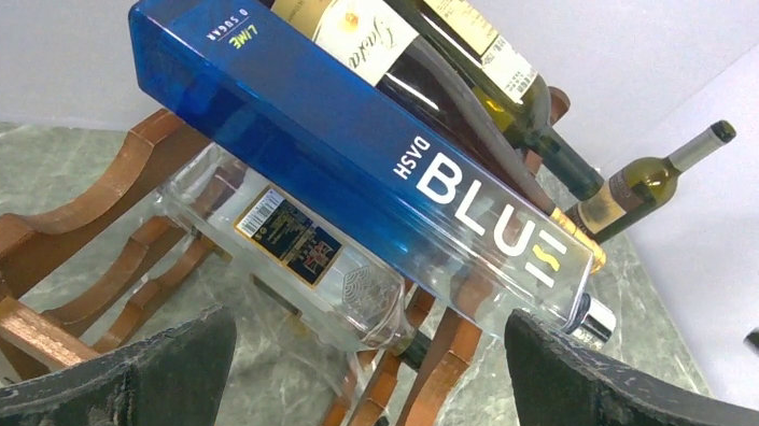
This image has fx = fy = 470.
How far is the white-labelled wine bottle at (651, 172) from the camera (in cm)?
63.6
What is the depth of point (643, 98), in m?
0.789
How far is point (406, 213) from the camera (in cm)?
24.1
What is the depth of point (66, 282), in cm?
42.8
